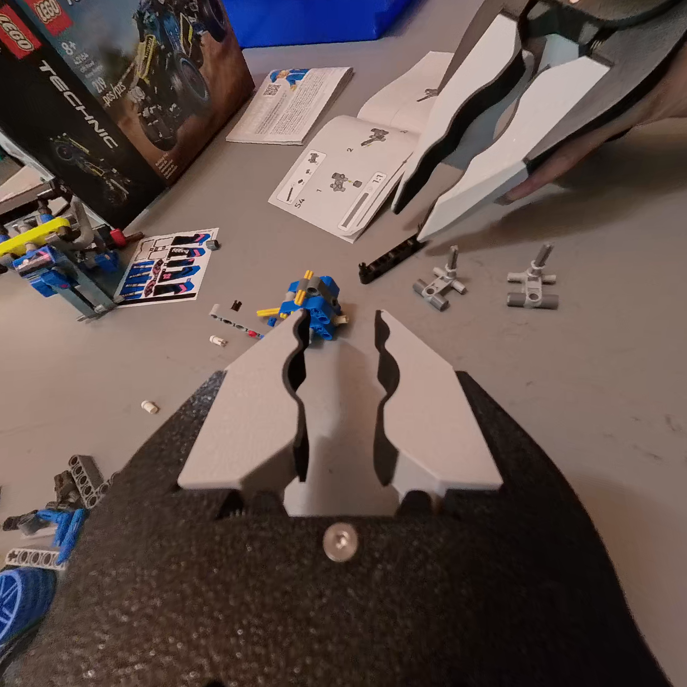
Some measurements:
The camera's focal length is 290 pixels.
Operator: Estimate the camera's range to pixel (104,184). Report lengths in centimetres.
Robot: 25.9 centimetres or so.
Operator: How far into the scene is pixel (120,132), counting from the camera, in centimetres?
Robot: It's 25.6 centimetres away.
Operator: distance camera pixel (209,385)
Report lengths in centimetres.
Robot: 8.9 centimetres.
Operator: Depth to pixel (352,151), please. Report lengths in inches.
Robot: 9.6 inches, roughly.
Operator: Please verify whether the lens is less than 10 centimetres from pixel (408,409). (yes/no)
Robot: Yes
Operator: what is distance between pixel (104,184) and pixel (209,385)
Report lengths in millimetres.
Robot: I get 290 millimetres.
